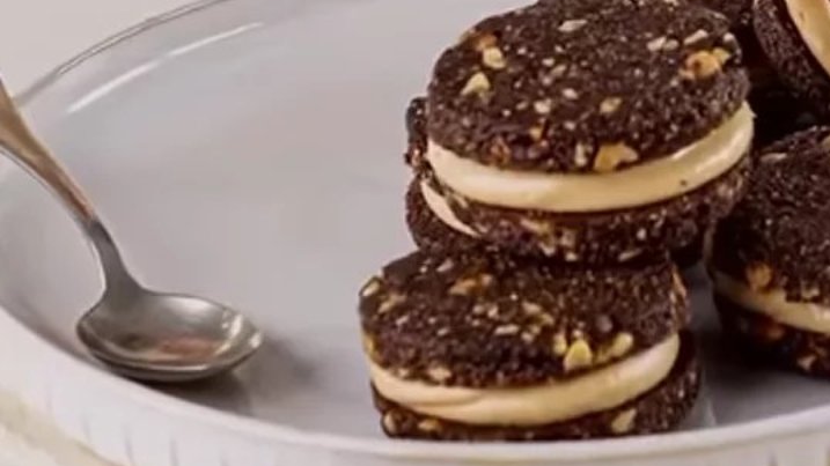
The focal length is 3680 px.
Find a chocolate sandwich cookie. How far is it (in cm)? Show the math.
Location: (526, 346)
Edge pixels: (364, 341), (695, 355)
Size in the image = sqrt((695 - 364)^2 + (355 - 341)^2) = 331 px
Actual size: about 5.7 cm
Distance from the camera = focal length * actual size / size in the image = 3680 * 5.7 / 331 = 63.4 cm
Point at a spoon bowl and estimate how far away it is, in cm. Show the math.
Location: (167, 337)
Edge pixels: (76, 331), (259, 342)
Size in the image = sqrt((259 - 76)^2 + (342 - 331)^2) = 183 px
Actual size: about 3.4 cm
Distance from the camera = focal length * actual size / size in the image = 3680 * 3.4 / 183 = 68.4 cm
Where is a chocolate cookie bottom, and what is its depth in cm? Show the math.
Location: (586, 226)
Edge pixels: (411, 234), (728, 212)
Size in the image = sqrt((728 - 411)^2 + (234 - 212)^2) = 318 px
Actual size: about 5.6 cm
Distance from the camera = focal length * actual size / size in the image = 3680 * 5.6 / 318 = 64.8 cm
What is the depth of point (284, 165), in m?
0.748
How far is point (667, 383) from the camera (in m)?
0.640
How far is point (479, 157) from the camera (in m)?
0.645
